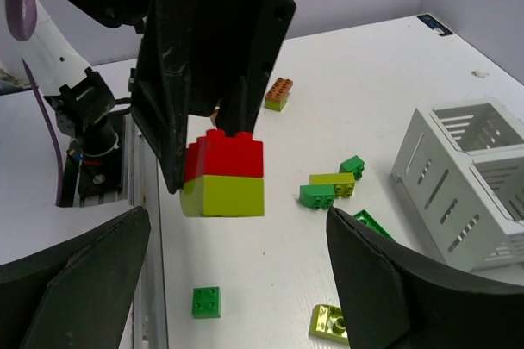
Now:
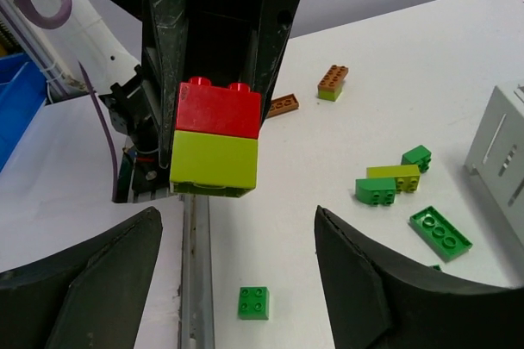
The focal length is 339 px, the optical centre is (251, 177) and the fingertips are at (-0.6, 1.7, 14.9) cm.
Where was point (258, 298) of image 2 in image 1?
[211, 298]
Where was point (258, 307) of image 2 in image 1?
[211, 305]
